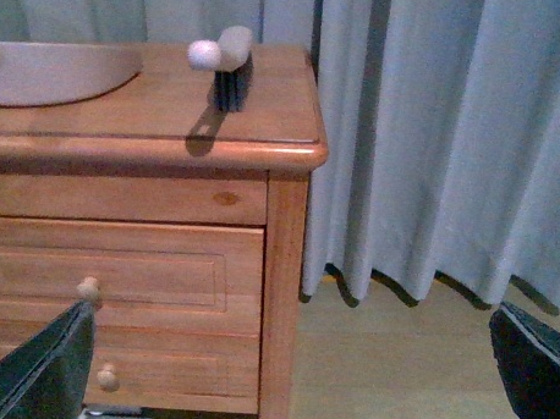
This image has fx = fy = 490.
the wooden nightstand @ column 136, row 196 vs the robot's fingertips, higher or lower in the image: Higher
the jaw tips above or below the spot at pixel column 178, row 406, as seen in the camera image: Above
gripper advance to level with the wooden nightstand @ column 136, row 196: 33 centimeters
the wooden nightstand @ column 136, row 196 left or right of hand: Left
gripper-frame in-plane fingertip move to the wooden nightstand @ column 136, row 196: Left: 12 centimeters, down: 15 centimeters
